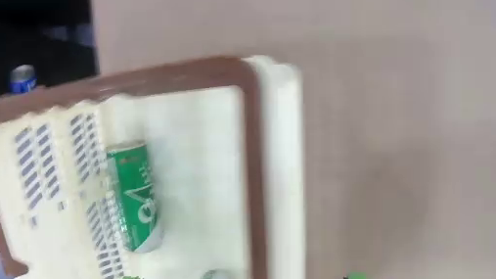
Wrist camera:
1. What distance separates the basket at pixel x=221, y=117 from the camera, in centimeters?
38.7 cm.
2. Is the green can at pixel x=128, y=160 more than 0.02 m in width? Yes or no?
Yes.
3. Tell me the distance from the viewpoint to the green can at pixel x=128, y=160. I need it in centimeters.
38.3 cm.
